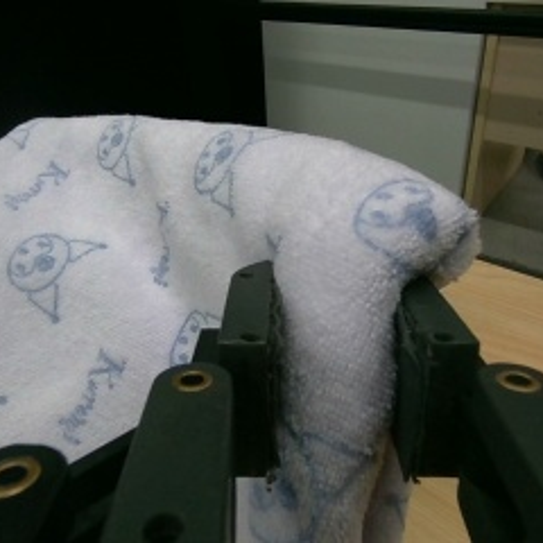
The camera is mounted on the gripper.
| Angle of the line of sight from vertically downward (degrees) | 55° |
